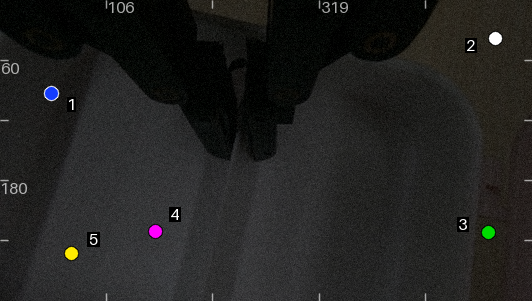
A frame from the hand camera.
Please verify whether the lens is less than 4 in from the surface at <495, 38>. no
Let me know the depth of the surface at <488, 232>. about 8.6 in
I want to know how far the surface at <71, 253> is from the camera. about 6.2 in
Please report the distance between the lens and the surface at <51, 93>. about 6.4 in
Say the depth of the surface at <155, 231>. about 6.3 in
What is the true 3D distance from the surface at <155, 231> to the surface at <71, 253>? about 1.9 in
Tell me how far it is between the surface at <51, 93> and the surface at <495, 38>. about 14.0 in
